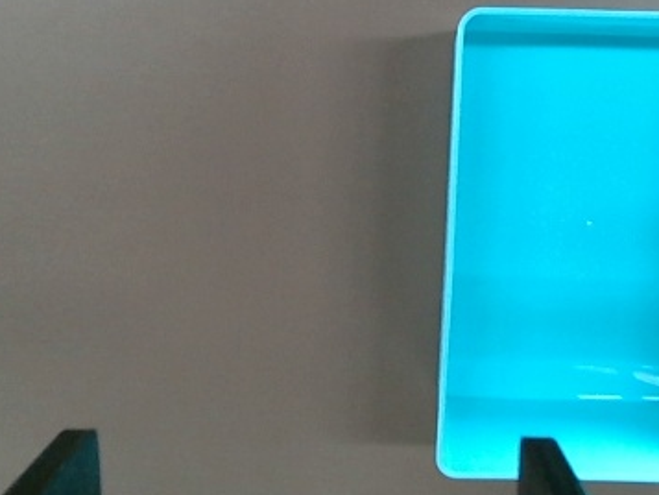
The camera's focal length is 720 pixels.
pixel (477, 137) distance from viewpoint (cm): 54.2
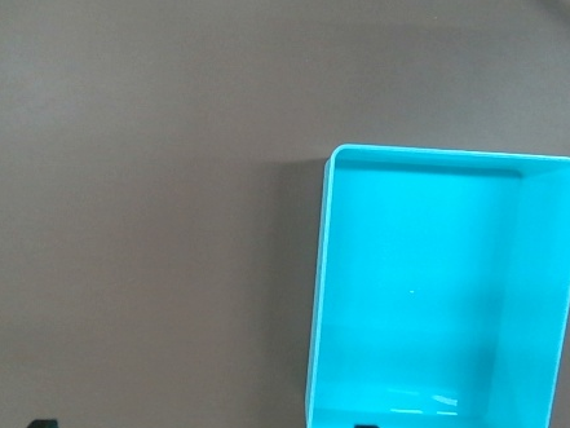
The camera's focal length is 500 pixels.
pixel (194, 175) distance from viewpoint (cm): 55.6
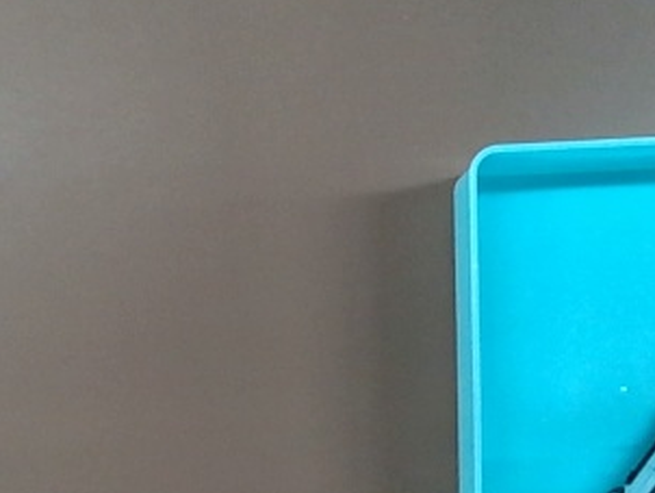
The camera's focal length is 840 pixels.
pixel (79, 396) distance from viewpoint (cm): 55.8
